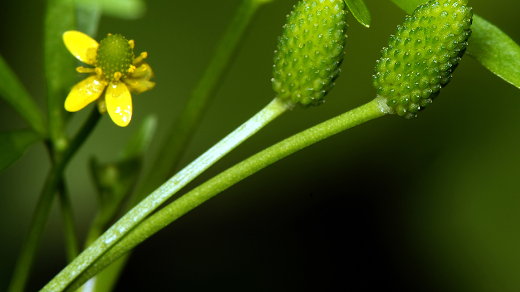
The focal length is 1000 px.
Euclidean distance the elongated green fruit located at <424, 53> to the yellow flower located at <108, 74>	2 cm
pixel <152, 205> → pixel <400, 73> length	2 cm
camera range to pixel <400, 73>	7 cm
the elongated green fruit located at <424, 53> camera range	7 cm
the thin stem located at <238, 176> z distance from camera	6 cm
